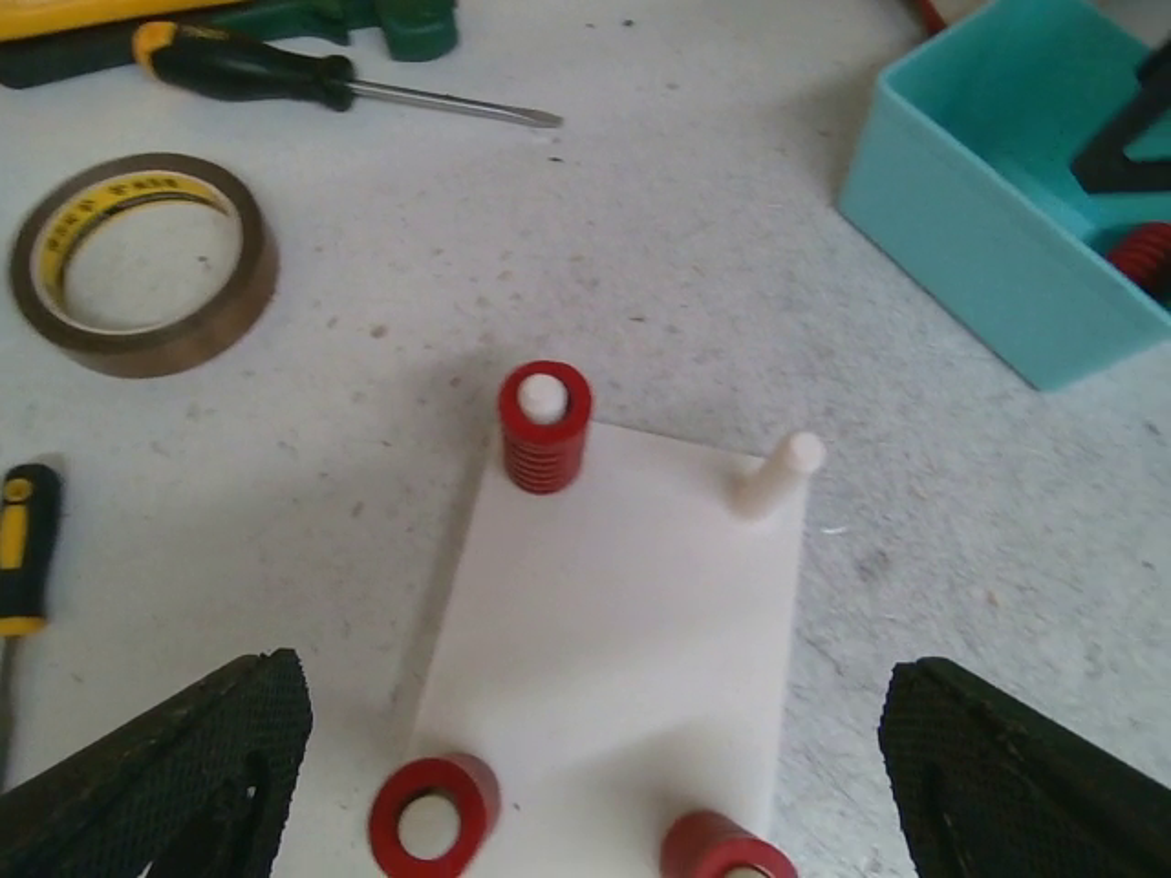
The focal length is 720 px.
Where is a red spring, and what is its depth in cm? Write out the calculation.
Position in the image: (546, 427)
Opposite edges: (502, 428), (588, 428)
Span in the image = 588 - 502 = 86 px
Actual span ≈ 2.6 cm
Distance from the camera = focal length · actual span / span in the image = 720 · 2.6 / 86 = 21.8 cm
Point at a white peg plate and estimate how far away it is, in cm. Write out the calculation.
Position in the image: (613, 631)
Opposite edges: (438, 626), (786, 676)
Span in the image = √((786 - 438)² + (676 - 626)²) = 352 px
Actual span ≈ 12.4 cm
Distance from the camera = focal length · actual span / span in the image = 720 · 12.4 / 352 = 25.4 cm
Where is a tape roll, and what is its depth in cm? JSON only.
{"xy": [145, 262], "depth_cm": 30.8}
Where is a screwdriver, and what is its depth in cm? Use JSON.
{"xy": [339, 83], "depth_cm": 33.1}
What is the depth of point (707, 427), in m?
0.294
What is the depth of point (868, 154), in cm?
30.6
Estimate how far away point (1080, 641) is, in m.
0.269
